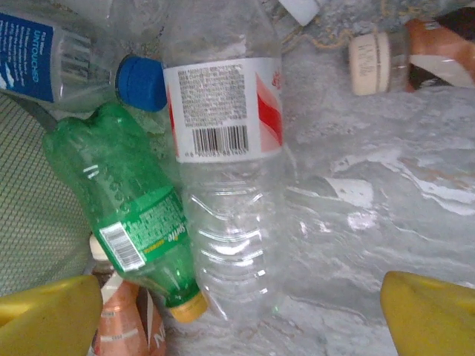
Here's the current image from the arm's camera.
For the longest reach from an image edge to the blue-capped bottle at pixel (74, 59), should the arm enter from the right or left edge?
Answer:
right
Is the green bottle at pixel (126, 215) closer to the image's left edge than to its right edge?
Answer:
yes
